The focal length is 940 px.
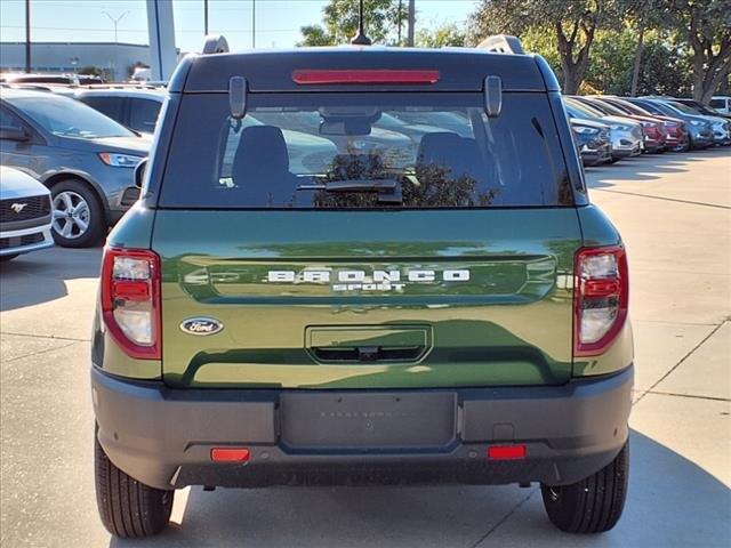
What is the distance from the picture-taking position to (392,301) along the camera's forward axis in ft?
9.59

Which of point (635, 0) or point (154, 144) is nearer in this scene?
point (154, 144)

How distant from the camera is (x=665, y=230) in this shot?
40.1 ft

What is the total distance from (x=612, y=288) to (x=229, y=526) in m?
1.84

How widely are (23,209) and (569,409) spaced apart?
7.20 metres

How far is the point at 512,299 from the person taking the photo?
2951 mm

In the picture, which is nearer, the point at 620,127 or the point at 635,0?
the point at 620,127

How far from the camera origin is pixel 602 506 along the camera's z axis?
353cm

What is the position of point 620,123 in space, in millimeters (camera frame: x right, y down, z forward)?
(6347, -3734, 23484)

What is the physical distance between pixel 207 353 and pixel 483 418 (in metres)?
0.88

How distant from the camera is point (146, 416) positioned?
9.65 feet

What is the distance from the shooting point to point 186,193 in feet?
9.88

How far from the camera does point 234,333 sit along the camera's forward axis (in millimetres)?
2922

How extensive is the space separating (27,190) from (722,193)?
12.3 meters

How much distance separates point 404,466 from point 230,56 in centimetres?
147

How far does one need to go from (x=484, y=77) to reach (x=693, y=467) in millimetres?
2303

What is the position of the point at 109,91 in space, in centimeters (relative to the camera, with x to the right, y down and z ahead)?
(-375, -267, 1383)

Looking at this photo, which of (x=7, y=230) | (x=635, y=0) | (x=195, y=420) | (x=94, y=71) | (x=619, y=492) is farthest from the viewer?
(x=94, y=71)

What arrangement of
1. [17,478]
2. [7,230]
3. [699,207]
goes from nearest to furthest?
[17,478], [7,230], [699,207]

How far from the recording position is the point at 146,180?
308cm

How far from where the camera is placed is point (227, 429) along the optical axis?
2.92 m

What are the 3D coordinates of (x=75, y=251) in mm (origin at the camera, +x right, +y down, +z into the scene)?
(-3200, -246, 10438)

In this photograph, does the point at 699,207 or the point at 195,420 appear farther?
the point at 699,207
